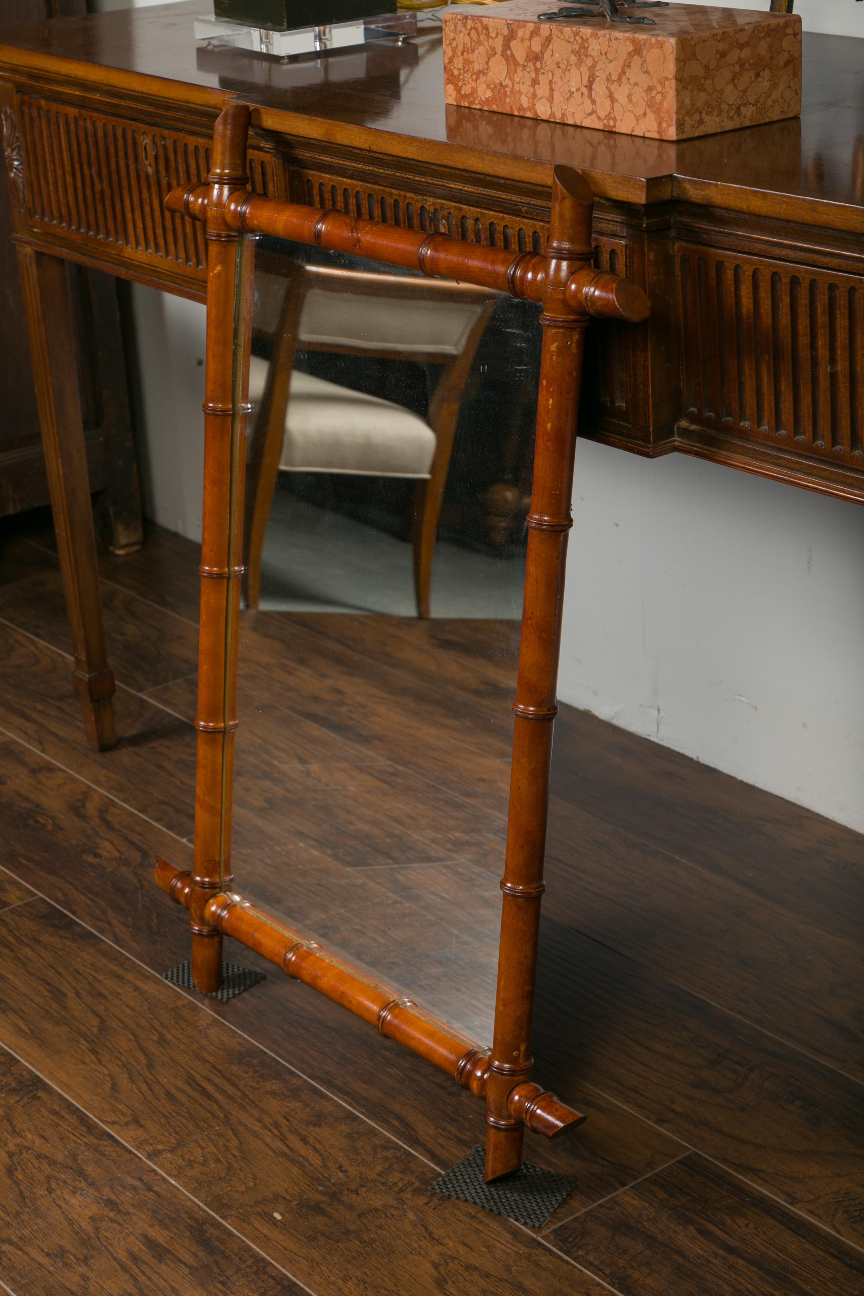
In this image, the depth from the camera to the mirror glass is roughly 2.12 m.
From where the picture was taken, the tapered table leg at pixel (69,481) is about 2.62 m away.
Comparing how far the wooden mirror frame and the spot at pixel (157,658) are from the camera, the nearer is the wooden mirror frame.
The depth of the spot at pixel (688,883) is 2.38 m.
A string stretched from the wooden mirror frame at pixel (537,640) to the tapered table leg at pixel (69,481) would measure 0.91 m.
